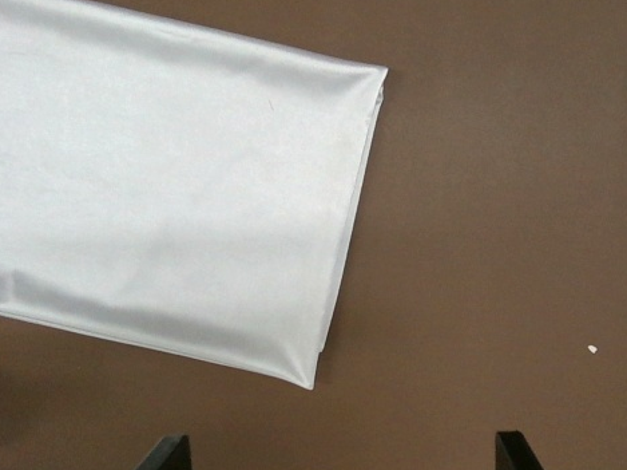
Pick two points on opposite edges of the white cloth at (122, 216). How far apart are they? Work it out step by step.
Actual size ~ 34.7 cm
Opposite edges: (96, 334), (168, 20)
Apparent size = sqrt((168 - 96)**2 + (334 - 20)**2) = 322 px
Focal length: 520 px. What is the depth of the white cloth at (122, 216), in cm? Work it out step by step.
Distance = focal length * actual size / apparent size = 520 * 34.7 / 322 = 56.0 cm
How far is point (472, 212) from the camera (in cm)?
55.8
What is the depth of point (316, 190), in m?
0.553
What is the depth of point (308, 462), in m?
0.594
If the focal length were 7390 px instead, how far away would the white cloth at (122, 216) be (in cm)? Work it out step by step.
Distance = focal length * actual size / apparent size = 7390 * 34.7 / 322 = 796.4 cm
